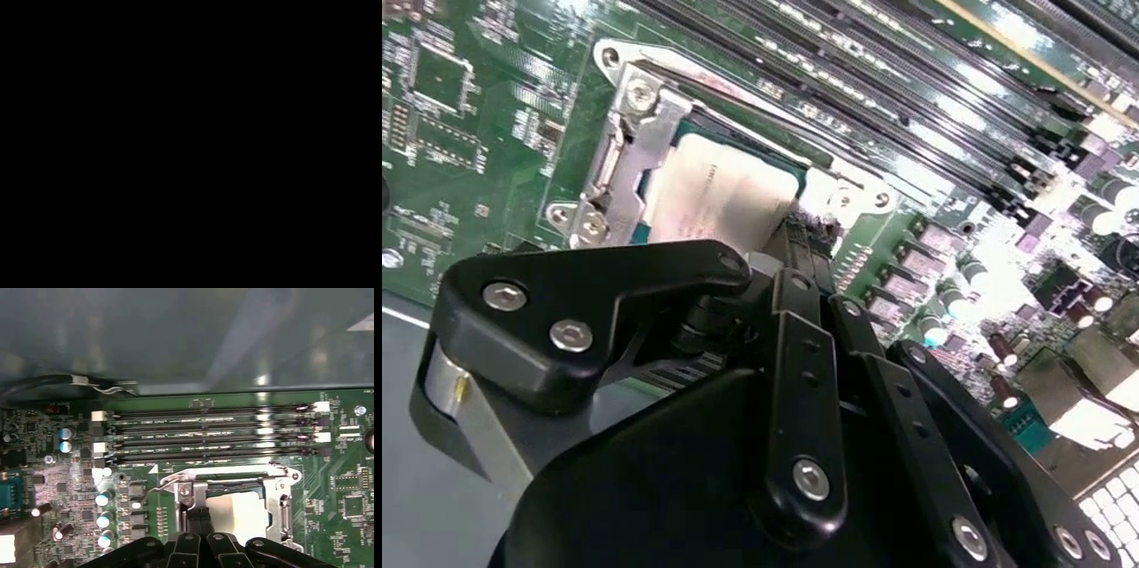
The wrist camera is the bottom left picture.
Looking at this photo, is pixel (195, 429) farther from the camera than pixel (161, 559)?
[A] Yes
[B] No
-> A
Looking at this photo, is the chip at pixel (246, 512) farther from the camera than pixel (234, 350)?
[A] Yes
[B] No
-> A
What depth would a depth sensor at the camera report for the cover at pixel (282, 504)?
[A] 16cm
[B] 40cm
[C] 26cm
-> A
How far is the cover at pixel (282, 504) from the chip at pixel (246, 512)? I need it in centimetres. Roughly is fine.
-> 3cm
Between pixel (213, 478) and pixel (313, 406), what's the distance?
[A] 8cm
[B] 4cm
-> A
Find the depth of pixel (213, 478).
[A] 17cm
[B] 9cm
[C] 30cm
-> A
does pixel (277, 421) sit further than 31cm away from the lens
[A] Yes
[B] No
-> B
